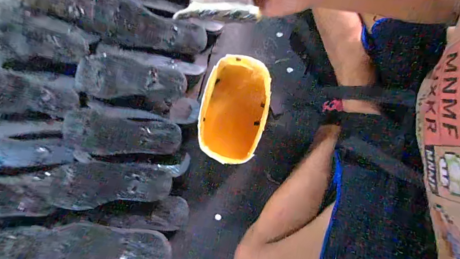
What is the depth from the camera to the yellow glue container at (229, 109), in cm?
50.3
